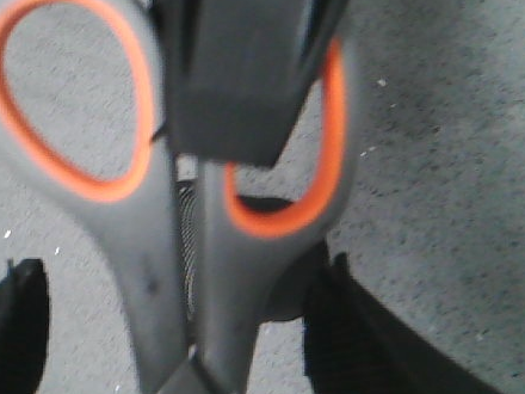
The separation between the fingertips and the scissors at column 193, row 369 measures 12 millimetres.
